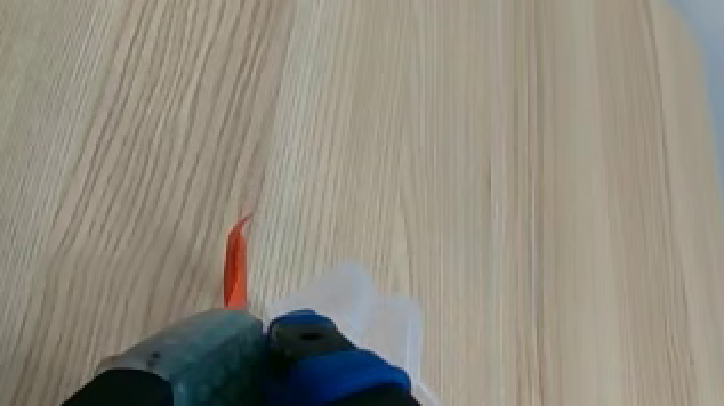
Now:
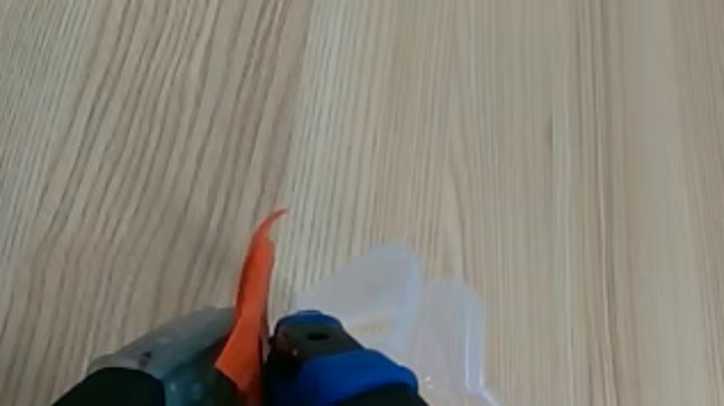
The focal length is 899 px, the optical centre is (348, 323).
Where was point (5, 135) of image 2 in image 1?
[26, 164]
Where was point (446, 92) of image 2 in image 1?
[398, 140]
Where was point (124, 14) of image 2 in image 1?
[125, 65]
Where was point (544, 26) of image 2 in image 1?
[486, 85]
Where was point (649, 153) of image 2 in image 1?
[576, 199]
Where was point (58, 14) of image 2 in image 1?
[70, 63]
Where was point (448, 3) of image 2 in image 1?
[402, 63]
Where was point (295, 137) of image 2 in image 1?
[268, 175]
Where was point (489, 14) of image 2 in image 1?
[438, 74]
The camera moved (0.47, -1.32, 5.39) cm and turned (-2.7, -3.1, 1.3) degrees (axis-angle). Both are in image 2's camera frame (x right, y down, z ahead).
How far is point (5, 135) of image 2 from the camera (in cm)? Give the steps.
In image 1: (26, 164)
Lens distortion: small
Without the rotation = (26, 164) rotated by (2.7, 3.1, -1.3) degrees = (73, 130)
Shift in x = 73 - 5 = 68 px
Pixels from centre = 73 - 348 = -275 px
Depth = (focal length * move right - pixels from centre * move ahead) / shift = (899 * 0.47 - (-275) * 5.39) / 68 = (422.53 - (-1482.25)) / 68 = 1904.78 / 68 = 28.0 cm
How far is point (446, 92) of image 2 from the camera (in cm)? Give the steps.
In image 1: (398, 140)
Lens distortion: small
Without the rotation = (398, 140) rotated by (2.7, 3.1, -1.3) degrees = (443, 93)
Shift in x = 443 - 446 = -3 px, too small to triangulate
Depth: about 40.5 cm
